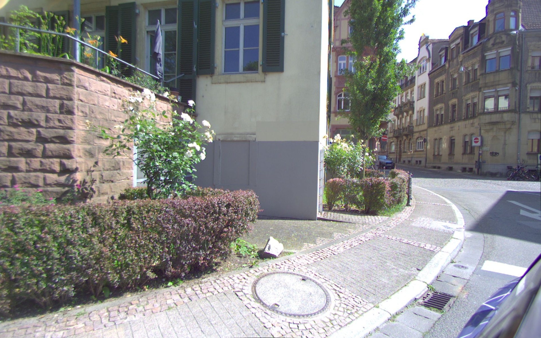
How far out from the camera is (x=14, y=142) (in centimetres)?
339

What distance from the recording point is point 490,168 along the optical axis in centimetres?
2496

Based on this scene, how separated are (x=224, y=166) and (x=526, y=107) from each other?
29.2 metres

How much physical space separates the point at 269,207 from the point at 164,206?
272cm

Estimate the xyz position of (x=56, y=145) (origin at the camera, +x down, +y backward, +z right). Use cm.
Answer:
(-25, -358, -269)

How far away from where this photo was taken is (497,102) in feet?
79.6

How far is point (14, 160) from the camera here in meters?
3.38

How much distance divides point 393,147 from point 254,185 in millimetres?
47675

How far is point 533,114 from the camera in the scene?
23742mm

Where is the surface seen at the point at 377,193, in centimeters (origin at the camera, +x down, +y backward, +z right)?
(68, -695, 275)

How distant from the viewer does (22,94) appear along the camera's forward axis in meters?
3.41

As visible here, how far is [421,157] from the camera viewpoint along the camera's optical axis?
124ft

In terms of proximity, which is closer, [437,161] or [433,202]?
[433,202]

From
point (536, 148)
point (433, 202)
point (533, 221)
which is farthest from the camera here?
point (536, 148)

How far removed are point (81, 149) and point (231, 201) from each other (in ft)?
11.5

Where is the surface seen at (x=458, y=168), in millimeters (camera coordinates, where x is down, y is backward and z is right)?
(227, -29627, 20293)

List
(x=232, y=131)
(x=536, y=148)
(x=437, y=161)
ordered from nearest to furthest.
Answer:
(x=232, y=131)
(x=536, y=148)
(x=437, y=161)

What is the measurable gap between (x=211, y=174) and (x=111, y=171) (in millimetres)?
2723

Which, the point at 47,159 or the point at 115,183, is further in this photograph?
the point at 115,183

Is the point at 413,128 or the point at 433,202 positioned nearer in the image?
the point at 433,202

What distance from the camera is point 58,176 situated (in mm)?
3607

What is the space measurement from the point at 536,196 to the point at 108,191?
16.0m

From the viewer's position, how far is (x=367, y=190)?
7.00 meters
